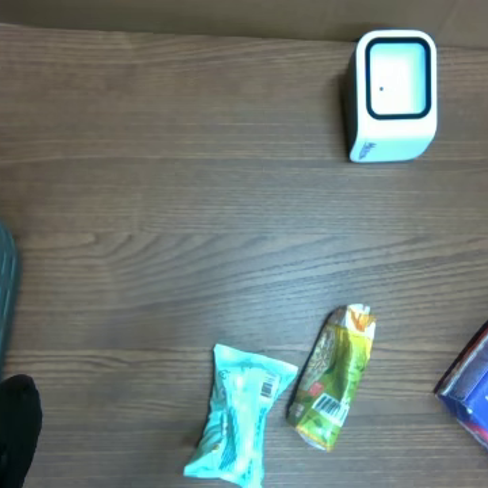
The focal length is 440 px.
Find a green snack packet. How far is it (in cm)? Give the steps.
Pixel: (326, 392)
Edges: (307, 440), (359, 304)
Size in the image = √((359 − 307)² + (440 − 304)²) = 146 px
Real size ≈ 13.7 cm
Depth = focal length × real size ÷ size in the image = 440 × 13.7 ÷ 146 = 41.3 cm
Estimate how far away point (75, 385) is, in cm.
44.3
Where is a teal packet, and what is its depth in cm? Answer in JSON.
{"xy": [254, 377], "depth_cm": 43.1}
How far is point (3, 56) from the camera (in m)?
0.51
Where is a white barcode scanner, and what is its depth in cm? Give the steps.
Pixel: (389, 83)
Edges: (388, 30), (391, 160)
Size in the image = √((391 − 388)² + (160 − 30)²) = 130 px
Real size ≈ 13.8 cm
Depth = focal length × real size ÷ size in the image = 440 × 13.8 ÷ 130 = 46.7 cm
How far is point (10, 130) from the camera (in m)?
0.49
